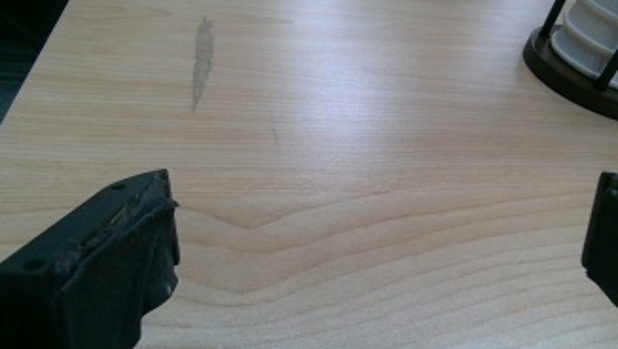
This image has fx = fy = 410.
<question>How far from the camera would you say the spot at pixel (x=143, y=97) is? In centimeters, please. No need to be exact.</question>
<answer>19 cm.</answer>
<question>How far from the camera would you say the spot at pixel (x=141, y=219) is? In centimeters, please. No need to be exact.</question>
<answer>8 cm.</answer>
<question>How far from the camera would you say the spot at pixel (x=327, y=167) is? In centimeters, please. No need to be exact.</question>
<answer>17 cm.</answer>
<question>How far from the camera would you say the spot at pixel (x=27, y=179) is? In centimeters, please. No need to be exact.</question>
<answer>15 cm.</answer>
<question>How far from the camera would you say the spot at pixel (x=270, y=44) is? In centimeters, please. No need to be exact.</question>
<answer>24 cm.</answer>
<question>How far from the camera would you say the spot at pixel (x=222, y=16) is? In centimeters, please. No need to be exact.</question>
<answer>26 cm.</answer>
